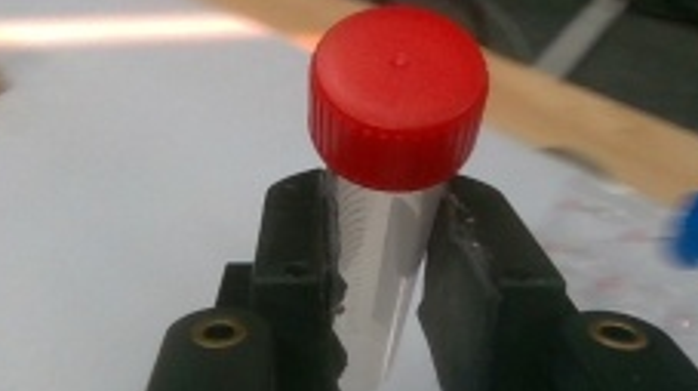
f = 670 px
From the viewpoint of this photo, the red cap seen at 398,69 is 6.4 cm away.
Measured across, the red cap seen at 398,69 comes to 1.7 cm.
